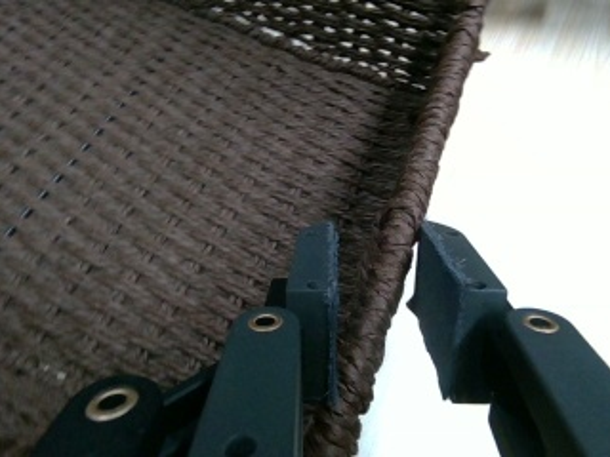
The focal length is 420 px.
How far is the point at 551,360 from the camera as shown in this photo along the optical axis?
58 mm

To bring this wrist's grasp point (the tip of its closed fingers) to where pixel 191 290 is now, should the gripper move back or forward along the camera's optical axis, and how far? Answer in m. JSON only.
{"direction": "forward", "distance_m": 0.088}

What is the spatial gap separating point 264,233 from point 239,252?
16 millimetres

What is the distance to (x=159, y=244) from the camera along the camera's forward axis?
21.2cm

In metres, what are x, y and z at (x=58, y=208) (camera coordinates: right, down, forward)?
(-0.125, -0.010, 0.221)

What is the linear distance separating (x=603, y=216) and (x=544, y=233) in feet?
0.148

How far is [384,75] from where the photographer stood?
0.840ft

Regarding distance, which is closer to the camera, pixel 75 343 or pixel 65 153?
pixel 75 343

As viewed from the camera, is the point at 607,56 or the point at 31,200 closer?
the point at 31,200

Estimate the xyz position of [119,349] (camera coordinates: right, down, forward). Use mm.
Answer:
(-80, 53, 186)

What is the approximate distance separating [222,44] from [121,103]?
2.97 inches

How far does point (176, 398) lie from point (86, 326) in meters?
0.150

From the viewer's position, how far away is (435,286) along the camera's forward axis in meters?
0.087

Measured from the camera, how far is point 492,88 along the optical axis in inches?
11.67

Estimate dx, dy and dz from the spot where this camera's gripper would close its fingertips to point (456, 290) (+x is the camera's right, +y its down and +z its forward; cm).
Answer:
(0.9, 0.4, -3.6)

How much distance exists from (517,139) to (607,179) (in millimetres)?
65

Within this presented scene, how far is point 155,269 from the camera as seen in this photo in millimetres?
206

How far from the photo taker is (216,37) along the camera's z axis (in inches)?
11.10

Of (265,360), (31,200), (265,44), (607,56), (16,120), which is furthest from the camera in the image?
(607,56)

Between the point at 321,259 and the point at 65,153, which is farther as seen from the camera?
the point at 65,153

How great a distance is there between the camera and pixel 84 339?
0.620 ft

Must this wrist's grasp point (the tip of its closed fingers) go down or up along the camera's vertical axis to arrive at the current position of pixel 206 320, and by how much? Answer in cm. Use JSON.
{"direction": "down", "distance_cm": 3.4}

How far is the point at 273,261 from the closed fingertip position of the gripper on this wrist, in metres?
0.101

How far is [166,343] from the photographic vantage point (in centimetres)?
18.7

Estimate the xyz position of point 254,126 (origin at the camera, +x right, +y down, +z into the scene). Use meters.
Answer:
(-0.029, -0.060, 0.249)

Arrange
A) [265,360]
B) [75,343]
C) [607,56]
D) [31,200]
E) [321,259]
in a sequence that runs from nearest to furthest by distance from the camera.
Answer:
[265,360] < [321,259] < [75,343] < [31,200] < [607,56]

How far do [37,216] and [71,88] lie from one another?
0.090 meters
